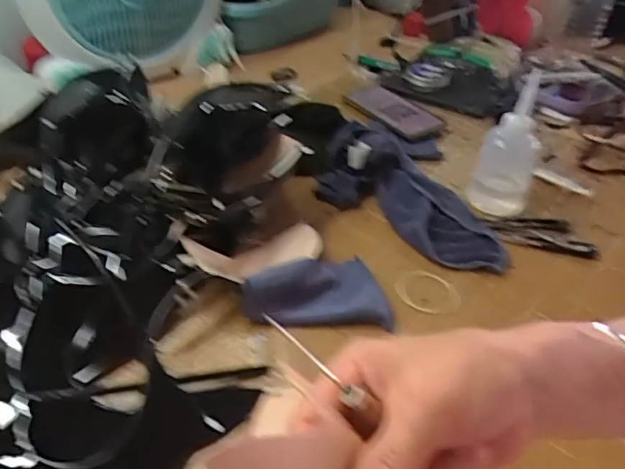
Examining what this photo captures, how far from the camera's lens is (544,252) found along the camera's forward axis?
62.3cm

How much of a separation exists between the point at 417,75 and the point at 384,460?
0.78 metres

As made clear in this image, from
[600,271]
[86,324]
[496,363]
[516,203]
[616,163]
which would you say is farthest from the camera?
[616,163]

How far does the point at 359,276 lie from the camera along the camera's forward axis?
56.2cm

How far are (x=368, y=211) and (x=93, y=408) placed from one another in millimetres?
371

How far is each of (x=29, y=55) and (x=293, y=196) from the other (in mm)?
541

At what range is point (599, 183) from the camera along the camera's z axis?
72.3 centimetres

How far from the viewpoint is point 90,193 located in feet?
1.76

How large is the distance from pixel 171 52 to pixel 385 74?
385 millimetres

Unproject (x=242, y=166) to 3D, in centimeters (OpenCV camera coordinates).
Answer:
(-7.6, -7.3, 54.9)

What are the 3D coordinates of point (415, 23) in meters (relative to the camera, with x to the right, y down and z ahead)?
(0.214, -0.446, 1.103)

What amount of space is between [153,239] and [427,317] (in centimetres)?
28.6

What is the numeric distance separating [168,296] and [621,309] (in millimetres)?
457

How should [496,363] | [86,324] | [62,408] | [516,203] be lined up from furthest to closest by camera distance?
[516,203], [86,324], [62,408], [496,363]

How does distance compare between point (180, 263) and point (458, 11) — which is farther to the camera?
point (458, 11)

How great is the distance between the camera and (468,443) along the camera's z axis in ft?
0.76

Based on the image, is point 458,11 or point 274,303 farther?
point 458,11

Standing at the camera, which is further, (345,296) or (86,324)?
(345,296)

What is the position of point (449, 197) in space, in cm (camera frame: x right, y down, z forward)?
(16.6, -4.8, 67.3)

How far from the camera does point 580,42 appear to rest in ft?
3.31

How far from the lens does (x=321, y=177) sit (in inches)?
27.25

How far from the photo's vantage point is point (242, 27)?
0.96 m

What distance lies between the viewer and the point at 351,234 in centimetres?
62.2
